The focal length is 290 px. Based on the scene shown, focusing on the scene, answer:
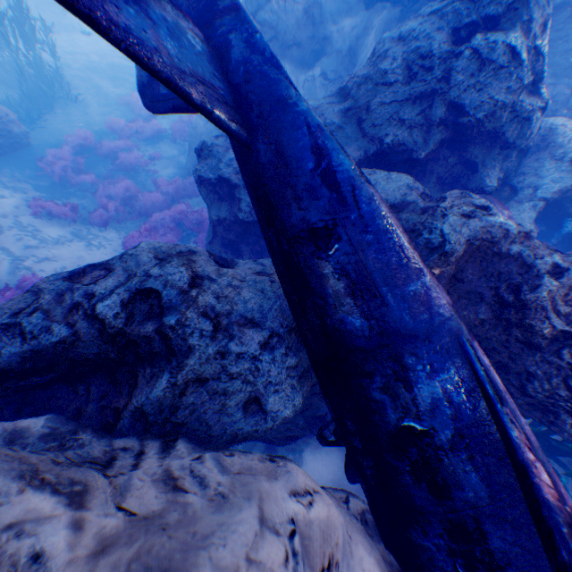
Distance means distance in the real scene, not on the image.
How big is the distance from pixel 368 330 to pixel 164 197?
10661 mm

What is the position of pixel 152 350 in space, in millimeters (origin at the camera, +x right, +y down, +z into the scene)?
(-1350, 654, 2889)

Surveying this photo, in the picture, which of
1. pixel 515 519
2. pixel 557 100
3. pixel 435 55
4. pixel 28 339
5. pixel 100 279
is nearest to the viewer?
pixel 515 519

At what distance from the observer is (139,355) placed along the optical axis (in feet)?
9.70

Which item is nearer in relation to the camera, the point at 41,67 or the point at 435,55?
the point at 435,55

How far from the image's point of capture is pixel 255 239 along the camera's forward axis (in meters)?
6.34

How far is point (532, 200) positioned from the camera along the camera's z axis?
575 cm

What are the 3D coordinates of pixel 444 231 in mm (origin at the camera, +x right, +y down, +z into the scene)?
(1791, -620, 3229)

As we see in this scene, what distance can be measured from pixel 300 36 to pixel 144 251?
11.0 m

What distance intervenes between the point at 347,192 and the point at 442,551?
3.08m

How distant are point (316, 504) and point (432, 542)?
1059 millimetres

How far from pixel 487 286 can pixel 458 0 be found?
491cm

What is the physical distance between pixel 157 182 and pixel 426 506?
1257cm

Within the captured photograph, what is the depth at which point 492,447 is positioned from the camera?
86.4 inches

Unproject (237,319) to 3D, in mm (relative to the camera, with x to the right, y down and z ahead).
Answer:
(-528, 363, 3102)

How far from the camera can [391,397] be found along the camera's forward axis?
238cm

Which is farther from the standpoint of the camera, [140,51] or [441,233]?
[441,233]

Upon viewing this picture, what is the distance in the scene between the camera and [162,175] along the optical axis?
12414 mm

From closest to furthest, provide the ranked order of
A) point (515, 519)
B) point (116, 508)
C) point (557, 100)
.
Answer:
point (116, 508), point (515, 519), point (557, 100)

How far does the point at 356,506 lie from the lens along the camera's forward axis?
299 centimetres

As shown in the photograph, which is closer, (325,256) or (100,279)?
(325,256)

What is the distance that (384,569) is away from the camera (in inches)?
97.3

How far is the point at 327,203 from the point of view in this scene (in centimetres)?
271
